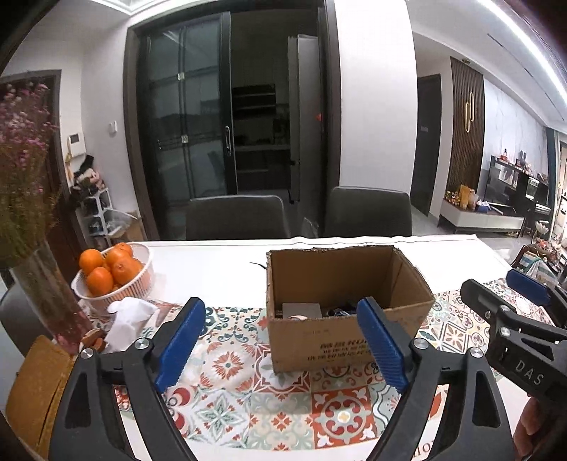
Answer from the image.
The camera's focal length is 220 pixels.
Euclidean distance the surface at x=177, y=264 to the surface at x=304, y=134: 1.315 m.
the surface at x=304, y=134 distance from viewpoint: 1.472 m.
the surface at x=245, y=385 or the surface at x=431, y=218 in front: The surface at x=245, y=385.
